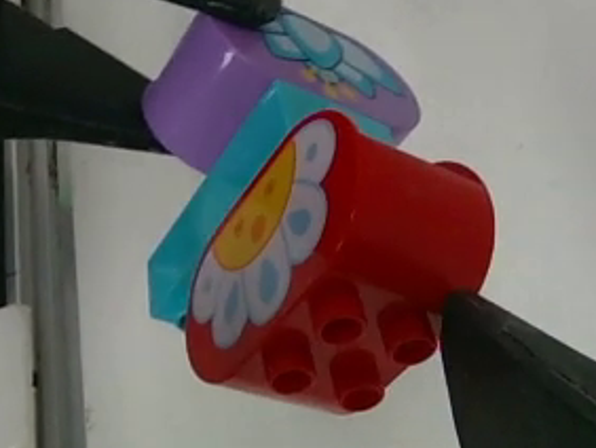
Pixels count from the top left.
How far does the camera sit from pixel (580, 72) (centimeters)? ~41.6 centimeters
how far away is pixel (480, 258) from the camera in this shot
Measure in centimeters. ~15.1 centimeters
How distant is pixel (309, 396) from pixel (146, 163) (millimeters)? ~352 millimeters
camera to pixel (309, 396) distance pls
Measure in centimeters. ~15.8 centimeters
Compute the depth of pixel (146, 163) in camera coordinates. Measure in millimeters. ~491 millimeters
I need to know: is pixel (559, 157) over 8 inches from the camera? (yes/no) yes
